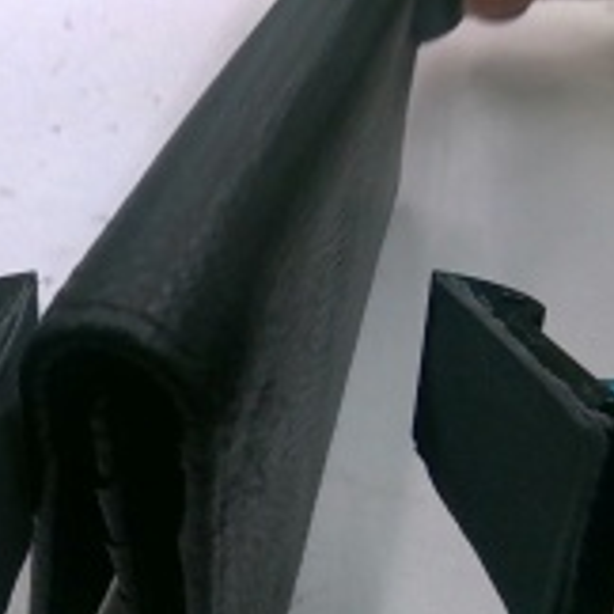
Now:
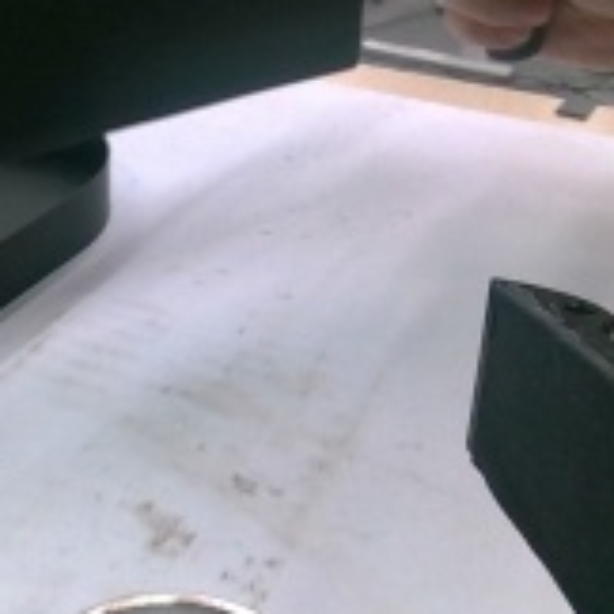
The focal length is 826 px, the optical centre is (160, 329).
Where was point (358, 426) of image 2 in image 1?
hidden
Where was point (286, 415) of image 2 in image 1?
hidden
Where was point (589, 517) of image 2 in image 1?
on the gripper
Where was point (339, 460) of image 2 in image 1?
hidden
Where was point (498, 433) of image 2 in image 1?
on the gripper
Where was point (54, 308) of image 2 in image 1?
out of view
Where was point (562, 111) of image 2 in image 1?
out of view
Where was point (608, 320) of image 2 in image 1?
on the gripper
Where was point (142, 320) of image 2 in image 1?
out of view
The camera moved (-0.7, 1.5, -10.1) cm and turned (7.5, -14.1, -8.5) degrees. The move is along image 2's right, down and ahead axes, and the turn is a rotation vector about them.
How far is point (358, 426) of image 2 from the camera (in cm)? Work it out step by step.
Match in image 1: hidden, so can't triangulate
Depth by eye ~ 27.8 cm
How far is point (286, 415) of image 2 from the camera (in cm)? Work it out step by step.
Match in image 1: hidden, so can't triangulate
Depth by eye ~ 28.3 cm
